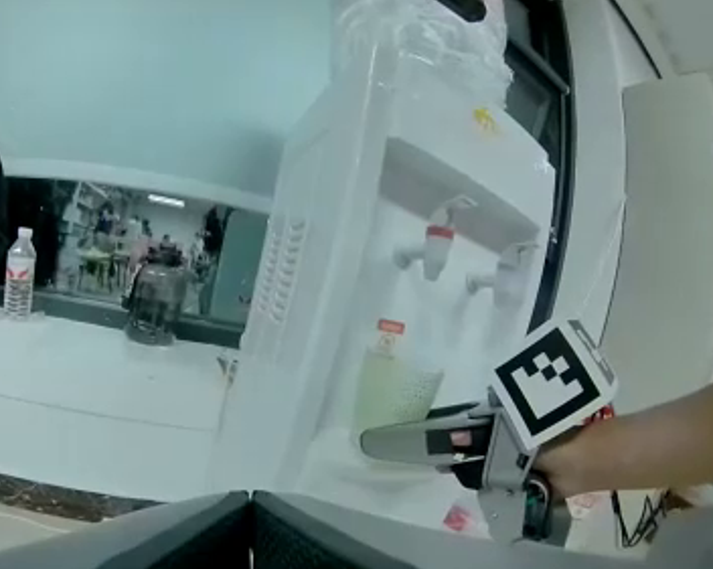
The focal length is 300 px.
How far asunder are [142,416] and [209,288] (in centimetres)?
52.0

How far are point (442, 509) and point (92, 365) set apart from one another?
2.123 feet

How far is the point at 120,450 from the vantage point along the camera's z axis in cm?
37.1

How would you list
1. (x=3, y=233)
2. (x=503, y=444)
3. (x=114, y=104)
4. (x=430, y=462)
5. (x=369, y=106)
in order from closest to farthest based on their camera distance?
1. (x=503, y=444)
2. (x=430, y=462)
3. (x=369, y=106)
4. (x=3, y=233)
5. (x=114, y=104)

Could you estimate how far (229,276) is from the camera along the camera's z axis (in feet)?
2.882

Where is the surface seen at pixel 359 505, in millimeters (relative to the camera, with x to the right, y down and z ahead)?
(20, 249, 304)

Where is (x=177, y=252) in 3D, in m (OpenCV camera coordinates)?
(-0.385, -0.084, 0.593)

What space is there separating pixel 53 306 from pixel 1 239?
22.5cm

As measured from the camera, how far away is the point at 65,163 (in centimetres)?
55.6

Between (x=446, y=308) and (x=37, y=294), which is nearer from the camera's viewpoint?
(x=446, y=308)

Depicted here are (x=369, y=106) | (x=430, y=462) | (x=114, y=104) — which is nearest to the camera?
(x=430, y=462)

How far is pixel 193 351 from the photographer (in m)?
0.623

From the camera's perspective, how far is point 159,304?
0.547 metres

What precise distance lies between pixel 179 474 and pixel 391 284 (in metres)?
0.506

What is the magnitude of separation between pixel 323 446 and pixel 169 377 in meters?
0.365

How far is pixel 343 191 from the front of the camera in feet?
0.863

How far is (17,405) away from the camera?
0.908ft

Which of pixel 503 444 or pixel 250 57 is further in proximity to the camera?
pixel 250 57

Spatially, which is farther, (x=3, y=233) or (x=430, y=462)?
(x=3, y=233)

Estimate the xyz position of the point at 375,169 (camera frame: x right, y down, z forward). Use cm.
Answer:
(1.9, -9.7, 26.6)

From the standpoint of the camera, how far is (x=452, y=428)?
0.220 metres

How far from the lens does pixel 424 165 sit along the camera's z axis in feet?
0.970

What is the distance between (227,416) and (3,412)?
1.424 feet
